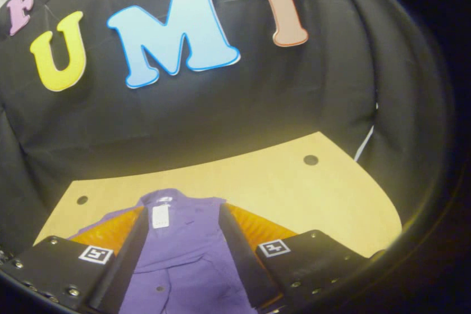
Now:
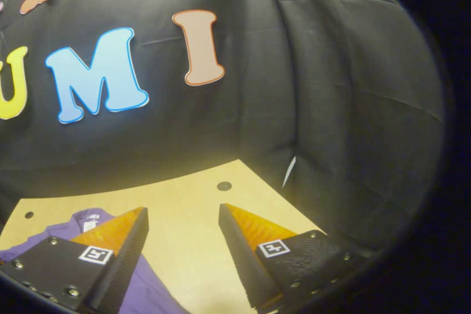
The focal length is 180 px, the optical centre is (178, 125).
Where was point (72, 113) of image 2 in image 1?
[144, 75]
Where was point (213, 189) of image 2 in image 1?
[300, 163]
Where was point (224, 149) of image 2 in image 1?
[305, 120]
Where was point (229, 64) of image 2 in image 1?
[310, 29]
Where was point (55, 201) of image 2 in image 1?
[116, 180]
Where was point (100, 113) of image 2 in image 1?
[180, 73]
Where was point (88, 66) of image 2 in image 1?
[163, 22]
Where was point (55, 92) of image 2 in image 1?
[122, 55]
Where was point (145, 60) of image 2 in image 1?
[229, 17]
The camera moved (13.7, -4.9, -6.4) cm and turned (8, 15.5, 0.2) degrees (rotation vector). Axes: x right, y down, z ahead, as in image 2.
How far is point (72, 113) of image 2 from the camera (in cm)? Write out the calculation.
Match in image 1: (144, 75)
Lens distortion: too large to triangulate
Depth: about 56.1 cm
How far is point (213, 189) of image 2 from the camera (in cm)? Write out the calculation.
Match in image 1: (300, 163)
Lens distortion: too large to triangulate
Depth: about 60.9 cm
